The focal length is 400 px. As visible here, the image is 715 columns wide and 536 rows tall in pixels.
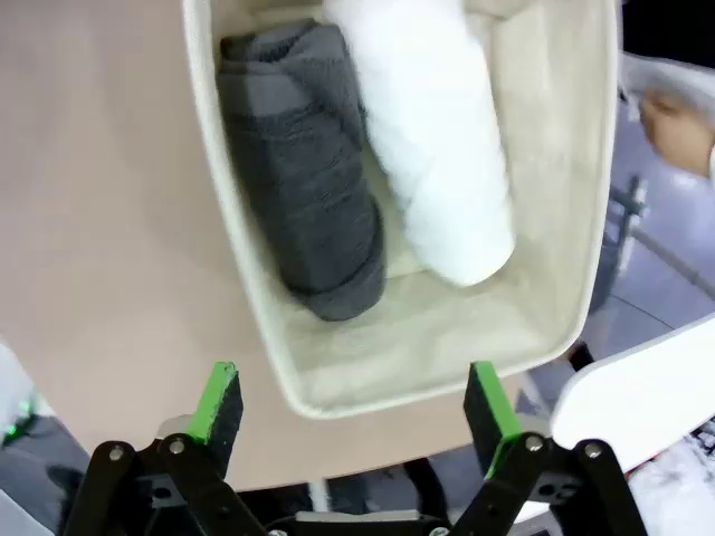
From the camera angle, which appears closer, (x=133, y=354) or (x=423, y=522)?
(x=423, y=522)

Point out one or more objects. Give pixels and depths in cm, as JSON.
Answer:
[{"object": "white towel", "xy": [436, 134], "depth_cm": 22.5}, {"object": "dark grey towel", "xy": [313, 168], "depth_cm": 21.6}]

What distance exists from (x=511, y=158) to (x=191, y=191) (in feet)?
0.82

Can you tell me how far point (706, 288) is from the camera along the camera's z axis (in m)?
1.50

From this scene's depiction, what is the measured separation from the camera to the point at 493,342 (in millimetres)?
297

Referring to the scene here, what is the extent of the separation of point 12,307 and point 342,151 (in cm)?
34.7

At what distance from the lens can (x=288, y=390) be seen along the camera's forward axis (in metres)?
0.24

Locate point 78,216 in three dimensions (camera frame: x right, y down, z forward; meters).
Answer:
(-0.224, -0.047, 0.271)

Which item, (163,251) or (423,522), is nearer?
(423,522)

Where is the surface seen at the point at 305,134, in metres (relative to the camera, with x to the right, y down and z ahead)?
(-0.027, -0.073, 0.202)

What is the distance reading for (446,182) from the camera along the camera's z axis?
24.4cm

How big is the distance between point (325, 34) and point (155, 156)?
160 millimetres

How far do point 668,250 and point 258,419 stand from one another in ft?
6.16

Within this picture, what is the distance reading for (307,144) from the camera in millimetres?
205

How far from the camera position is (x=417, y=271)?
36.7cm

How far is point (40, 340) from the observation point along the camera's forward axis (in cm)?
31.5

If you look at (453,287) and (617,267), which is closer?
(453,287)

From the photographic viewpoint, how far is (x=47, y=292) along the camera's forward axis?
0.965 feet
